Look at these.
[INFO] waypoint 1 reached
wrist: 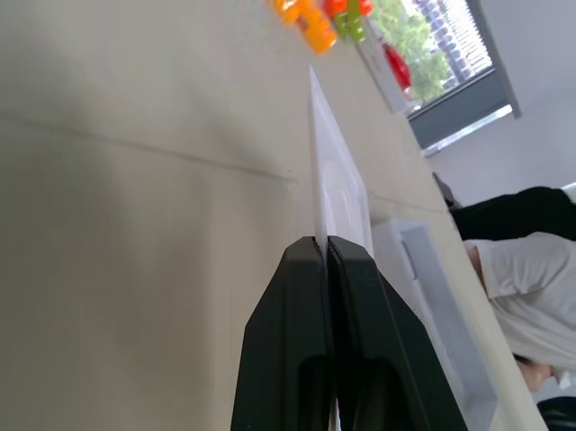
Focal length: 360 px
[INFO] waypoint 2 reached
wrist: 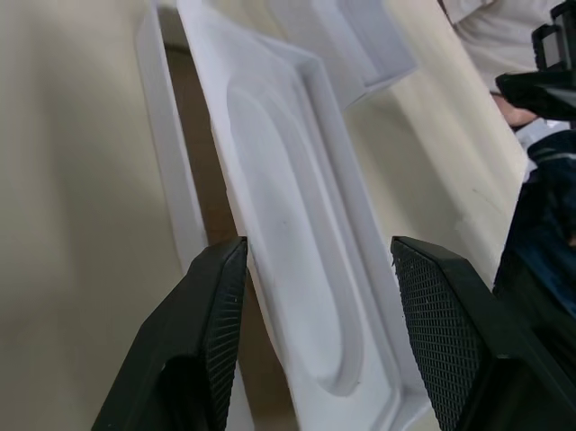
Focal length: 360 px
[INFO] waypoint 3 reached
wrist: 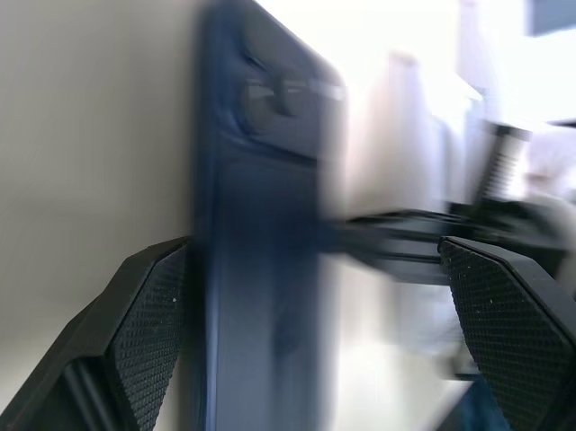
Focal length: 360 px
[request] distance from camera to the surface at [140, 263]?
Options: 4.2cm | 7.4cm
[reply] 7.4cm
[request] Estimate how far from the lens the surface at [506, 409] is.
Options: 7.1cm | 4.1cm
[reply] 7.1cm
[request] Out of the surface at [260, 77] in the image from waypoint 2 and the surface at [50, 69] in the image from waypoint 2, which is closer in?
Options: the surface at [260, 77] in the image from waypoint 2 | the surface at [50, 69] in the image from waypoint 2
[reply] the surface at [50, 69] in the image from waypoint 2
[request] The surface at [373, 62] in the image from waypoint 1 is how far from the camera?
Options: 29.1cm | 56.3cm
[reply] 56.3cm
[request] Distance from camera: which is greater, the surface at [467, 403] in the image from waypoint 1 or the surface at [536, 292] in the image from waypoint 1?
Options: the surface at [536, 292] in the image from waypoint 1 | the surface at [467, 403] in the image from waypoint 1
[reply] the surface at [536, 292] in the image from waypoint 1
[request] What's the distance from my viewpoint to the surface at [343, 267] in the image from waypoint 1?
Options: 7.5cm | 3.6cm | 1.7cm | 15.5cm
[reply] 7.5cm
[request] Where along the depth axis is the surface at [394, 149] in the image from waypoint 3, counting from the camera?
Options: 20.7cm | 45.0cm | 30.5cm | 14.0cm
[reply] 20.7cm
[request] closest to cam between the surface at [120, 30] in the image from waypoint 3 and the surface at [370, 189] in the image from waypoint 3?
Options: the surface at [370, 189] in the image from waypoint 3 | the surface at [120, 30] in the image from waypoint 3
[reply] the surface at [120, 30] in the image from waypoint 3
